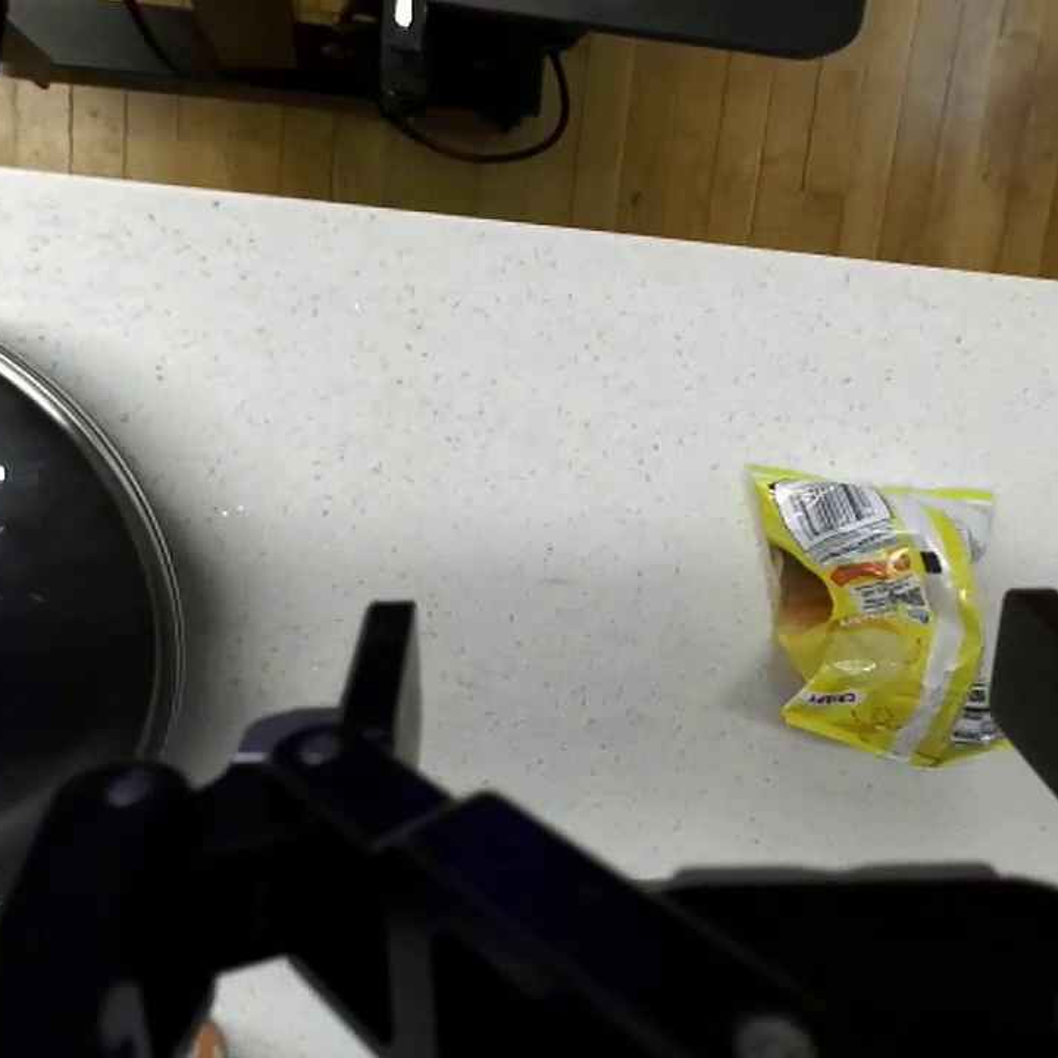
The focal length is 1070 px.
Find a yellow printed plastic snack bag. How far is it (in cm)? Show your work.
Pixel: (879, 548)
Edges: (871, 486), (883, 755)
Size in pixels = sqrt((883 - 871)**2 + (755 - 486)**2) = 269 px
Physical size ~ 12.2 cm
Distance = focal length * physical size / size in pixels = 1070 * 12.2 / 269 = 48.5 cm
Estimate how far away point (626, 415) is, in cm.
49.3
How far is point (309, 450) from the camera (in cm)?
47.3
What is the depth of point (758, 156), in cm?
135.9
